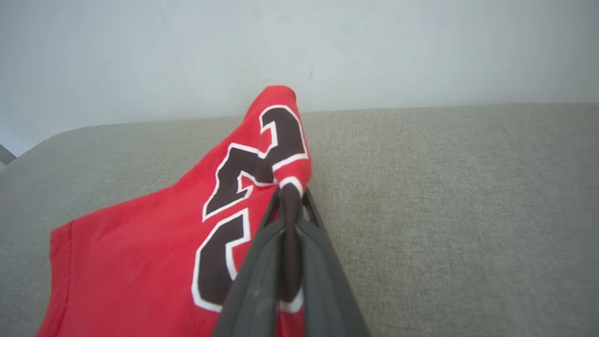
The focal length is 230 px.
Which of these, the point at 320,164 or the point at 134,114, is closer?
the point at 320,164

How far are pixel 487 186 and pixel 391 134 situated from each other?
9.9 centimetres

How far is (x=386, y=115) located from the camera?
11.13 inches

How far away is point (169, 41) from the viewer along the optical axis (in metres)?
0.430

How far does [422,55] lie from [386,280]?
37.0 centimetres

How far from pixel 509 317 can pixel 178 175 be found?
28.0cm

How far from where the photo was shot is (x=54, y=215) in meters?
0.228

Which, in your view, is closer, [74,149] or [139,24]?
[74,149]

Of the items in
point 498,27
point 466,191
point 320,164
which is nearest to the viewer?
point 466,191

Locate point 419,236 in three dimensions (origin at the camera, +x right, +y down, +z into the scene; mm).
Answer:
(84, 48, 158)

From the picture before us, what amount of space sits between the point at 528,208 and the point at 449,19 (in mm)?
304

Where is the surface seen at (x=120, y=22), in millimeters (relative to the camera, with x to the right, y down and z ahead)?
(-340, -275, 420)

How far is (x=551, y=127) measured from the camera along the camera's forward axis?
22.5 cm

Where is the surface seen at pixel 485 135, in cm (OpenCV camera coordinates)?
(19.0, -3.2, 22.8)

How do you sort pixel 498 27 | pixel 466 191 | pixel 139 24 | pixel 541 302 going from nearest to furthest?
1. pixel 541 302
2. pixel 466 191
3. pixel 498 27
4. pixel 139 24

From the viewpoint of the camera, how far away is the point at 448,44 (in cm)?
35.1

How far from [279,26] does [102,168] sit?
33.2 centimetres

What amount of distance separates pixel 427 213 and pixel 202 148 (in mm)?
243

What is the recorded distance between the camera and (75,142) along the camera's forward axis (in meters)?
0.339

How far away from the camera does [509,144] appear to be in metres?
0.212

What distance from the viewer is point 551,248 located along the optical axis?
139 millimetres

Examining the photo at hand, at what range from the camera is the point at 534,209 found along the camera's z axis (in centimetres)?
16.0

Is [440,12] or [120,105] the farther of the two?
[120,105]
